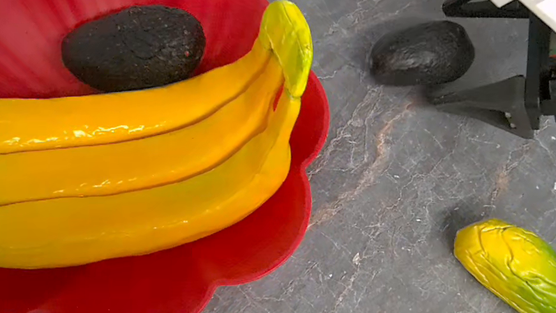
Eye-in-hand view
If a pointer landed on the black avocado when it was meant for the yellow-green fruit at (539, 277), which direction would correct it, left or right?
A) right
B) left
A) right
A person faces the camera. To push the yellow-green fruit at (539, 277) toward the black avocado, which way should they slide it, their left or right?
A) left
B) right
B) right
In a top-to-bottom list of what's in the photo, would the black avocado be placed after the yellow-green fruit at (539, 277)?
A) no
B) yes
A) no
